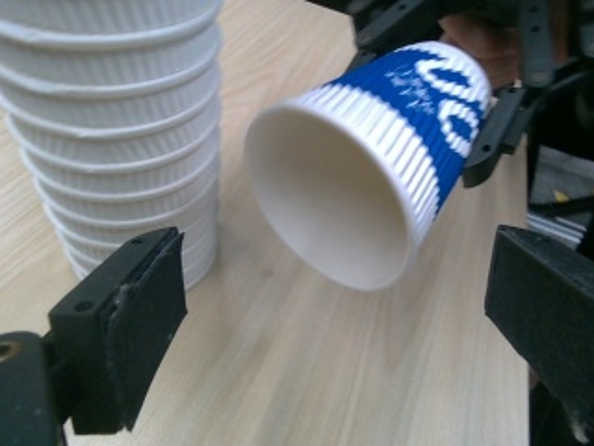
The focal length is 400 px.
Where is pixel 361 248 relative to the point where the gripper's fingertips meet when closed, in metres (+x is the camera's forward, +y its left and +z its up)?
(0.041, -0.014, -0.003)

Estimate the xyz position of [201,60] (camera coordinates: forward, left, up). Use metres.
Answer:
(0.131, 0.031, 0.053)

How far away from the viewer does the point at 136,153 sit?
136mm

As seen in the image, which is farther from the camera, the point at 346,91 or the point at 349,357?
the point at 349,357

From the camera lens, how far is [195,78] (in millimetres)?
133

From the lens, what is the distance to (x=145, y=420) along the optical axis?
0.556 ft

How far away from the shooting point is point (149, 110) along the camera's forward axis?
4.99 inches

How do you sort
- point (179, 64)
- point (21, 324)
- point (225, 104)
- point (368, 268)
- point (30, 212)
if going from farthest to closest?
1. point (225, 104)
2. point (30, 212)
3. point (21, 324)
4. point (368, 268)
5. point (179, 64)

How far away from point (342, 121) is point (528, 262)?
6.5 centimetres

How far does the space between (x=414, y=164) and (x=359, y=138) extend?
0.068 feet

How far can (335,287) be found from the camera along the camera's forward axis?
0.757 ft

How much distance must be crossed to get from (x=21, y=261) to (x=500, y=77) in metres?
0.266

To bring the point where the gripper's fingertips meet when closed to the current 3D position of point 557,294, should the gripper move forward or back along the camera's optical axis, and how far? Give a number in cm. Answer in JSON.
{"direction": "back", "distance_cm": 5.0}

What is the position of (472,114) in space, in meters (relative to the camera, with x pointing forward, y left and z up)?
(0.154, -0.067, 0.042)

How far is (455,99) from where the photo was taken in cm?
14.7

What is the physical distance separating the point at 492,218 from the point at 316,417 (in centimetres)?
19.7

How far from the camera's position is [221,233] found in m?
0.243

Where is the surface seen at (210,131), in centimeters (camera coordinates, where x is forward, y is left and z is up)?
(15.8, 3.4, 3.6)

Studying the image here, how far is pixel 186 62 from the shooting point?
4.94 inches

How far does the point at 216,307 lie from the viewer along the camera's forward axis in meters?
0.210

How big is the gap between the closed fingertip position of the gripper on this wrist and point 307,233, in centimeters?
5.8

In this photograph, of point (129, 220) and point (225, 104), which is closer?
point (129, 220)

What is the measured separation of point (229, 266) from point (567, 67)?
0.601 ft

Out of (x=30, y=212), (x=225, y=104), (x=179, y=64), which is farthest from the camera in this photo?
(x=225, y=104)

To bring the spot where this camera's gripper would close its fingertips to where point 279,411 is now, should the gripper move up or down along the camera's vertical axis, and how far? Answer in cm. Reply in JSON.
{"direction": "down", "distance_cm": 7.9}

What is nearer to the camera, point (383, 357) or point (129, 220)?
point (129, 220)

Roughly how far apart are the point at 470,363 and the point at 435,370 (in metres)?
0.022
